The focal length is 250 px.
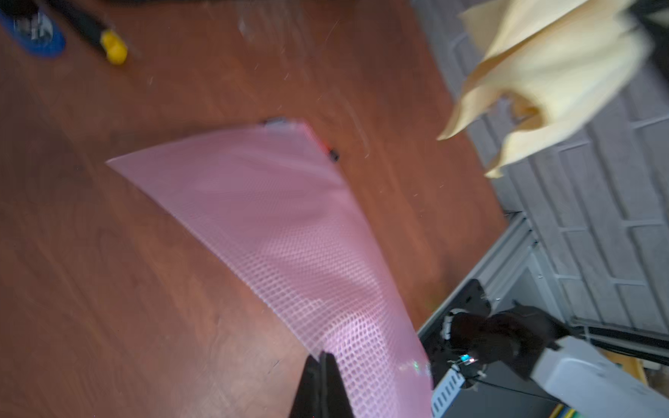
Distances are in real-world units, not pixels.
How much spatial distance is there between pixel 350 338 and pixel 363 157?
0.337 m

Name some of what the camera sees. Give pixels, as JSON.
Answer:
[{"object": "bag", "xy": [290, 227]}]

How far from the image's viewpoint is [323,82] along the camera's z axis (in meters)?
0.397

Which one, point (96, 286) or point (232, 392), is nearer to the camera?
point (96, 286)

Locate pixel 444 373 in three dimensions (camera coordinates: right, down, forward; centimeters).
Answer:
(18.6, 26.2, 43.3)

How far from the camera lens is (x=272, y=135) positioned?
1.096 ft

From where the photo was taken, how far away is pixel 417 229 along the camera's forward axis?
0.446m

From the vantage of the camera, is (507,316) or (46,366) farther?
(507,316)

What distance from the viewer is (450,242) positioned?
18.85 inches

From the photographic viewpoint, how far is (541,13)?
0.187m

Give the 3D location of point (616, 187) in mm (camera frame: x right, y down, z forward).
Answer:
(478, -34, 453)

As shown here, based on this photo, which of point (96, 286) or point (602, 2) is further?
point (96, 286)

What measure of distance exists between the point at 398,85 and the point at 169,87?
359mm

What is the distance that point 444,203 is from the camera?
0.479 metres

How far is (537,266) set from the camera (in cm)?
58.7

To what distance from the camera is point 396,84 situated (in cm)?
46.2

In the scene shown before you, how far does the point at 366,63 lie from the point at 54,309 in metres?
0.502

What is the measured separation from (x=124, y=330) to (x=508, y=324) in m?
0.455
